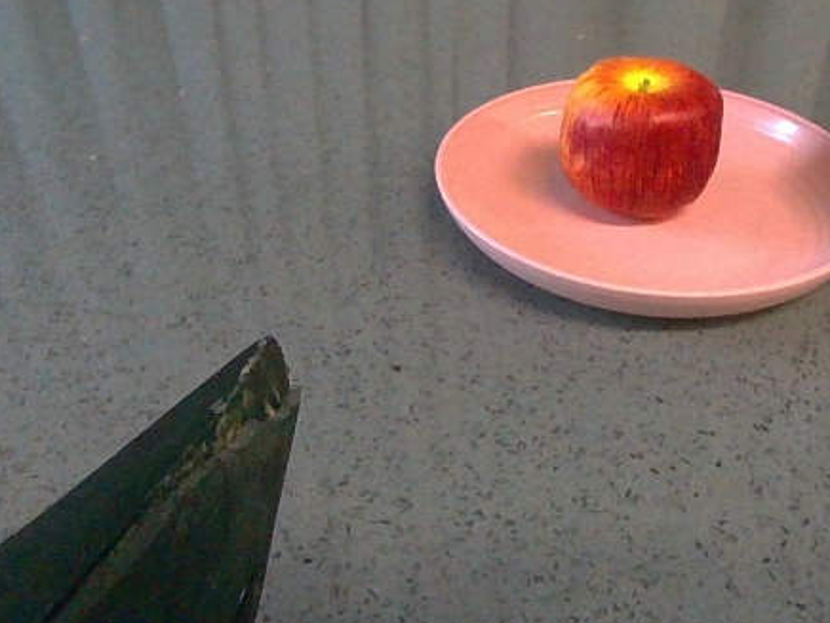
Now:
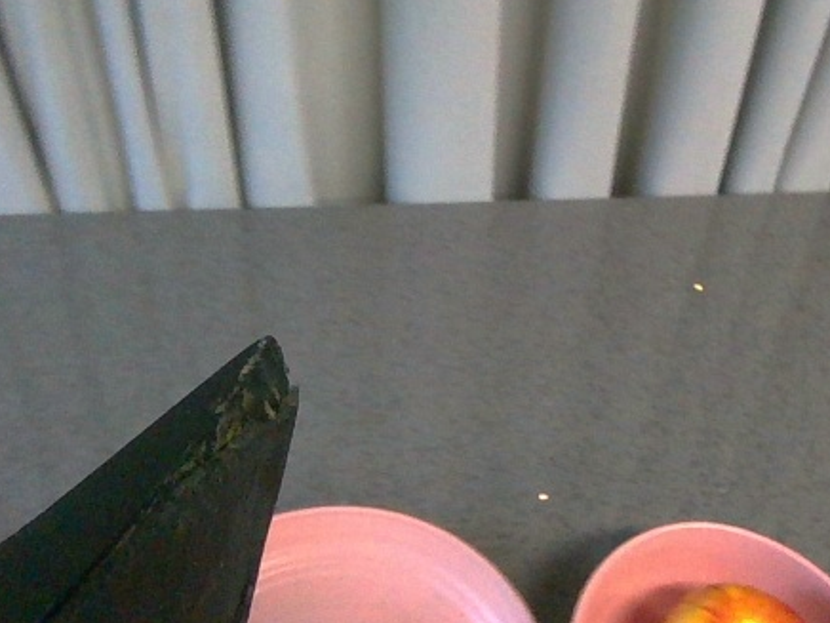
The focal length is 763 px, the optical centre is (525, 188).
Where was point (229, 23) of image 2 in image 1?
out of view
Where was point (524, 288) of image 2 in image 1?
[770, 33]
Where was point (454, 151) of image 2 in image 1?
out of view
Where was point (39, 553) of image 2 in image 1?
on the gripper
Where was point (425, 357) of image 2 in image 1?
[688, 60]
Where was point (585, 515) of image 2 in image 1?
out of view
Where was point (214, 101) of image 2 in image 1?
out of view
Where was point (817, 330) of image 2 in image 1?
out of view
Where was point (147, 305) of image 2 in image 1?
[449, 27]
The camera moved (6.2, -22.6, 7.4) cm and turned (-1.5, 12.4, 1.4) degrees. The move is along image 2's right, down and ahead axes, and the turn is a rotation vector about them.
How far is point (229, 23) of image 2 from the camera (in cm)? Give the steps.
Match in image 1: out of view, so can't triangulate
Depth: about 54.2 cm
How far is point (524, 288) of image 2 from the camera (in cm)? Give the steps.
Match in image 1: (770, 33)
Lens distortion: small
With the camera's turn undone = (770, 33) rotated by (1.5, -12.4, -1.4) degrees = (594, 15)
Disparity in y = 15 - 288 = -273 px
Pixels from centre = 15 - 188 = -173 px
Depth = (focal length * move down - pixels from centre * move ahead) / disparity = (763 * (-22.6) - (-173) * 7.4) / (-273) = (-17243.8 - (-1280.2)) / (-273) = -15963.6 / (-273) = 58.5 cm
